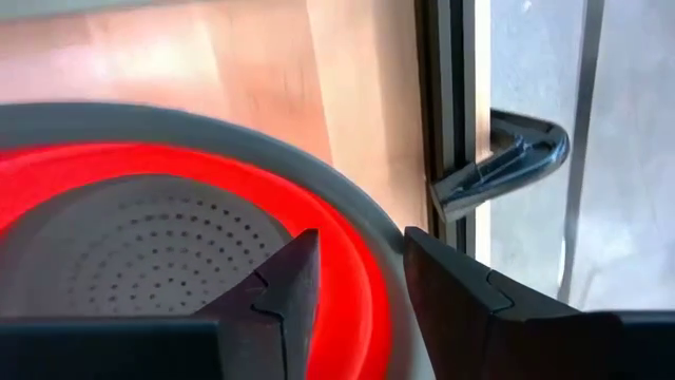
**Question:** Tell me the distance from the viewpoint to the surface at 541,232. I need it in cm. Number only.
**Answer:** 141.1

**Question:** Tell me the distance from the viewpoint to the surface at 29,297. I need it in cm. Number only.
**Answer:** 13.8

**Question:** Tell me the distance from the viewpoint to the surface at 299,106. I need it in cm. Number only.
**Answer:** 16.4

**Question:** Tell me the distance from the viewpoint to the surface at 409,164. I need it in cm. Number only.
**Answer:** 19.2

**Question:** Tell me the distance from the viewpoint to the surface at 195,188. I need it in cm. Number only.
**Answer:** 13.9

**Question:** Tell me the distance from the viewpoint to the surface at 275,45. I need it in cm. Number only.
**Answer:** 15.3

